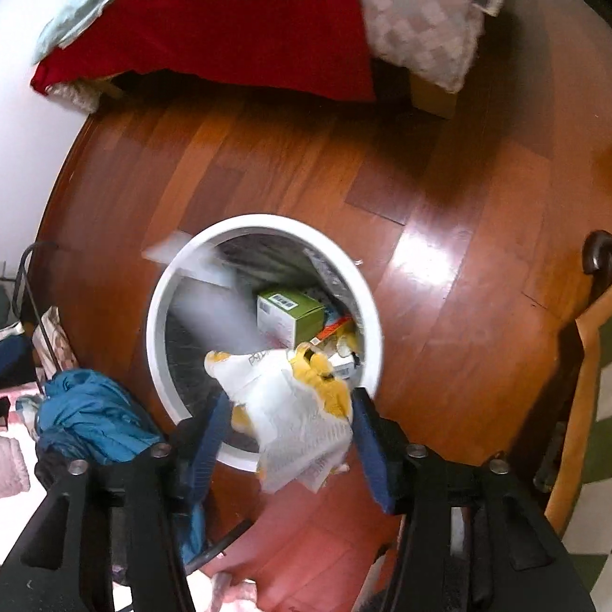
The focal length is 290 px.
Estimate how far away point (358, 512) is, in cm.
48.2
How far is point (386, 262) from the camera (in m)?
0.482
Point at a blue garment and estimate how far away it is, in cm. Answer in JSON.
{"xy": [92, 419], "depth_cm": 51.8}
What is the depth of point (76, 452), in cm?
46.9
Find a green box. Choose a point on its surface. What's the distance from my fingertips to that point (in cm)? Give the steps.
Where the fingertips would meet: at (290, 399), depth ~ 12.9 cm
Green box: at (290, 316), depth ~ 39.2 cm
Ahead = object depth - fingertip depth = 39.2 - 12.9 = 26.3 cm
Right of the fingertips ~ 0.2 cm
Down from the fingertips ~ -4.1 cm
Total distance = sqrt(ahead**2 + right**2 + down**2) = sqrt(26.3**2 + 0.2**2 + (-4.1)**2) = 26.6 cm
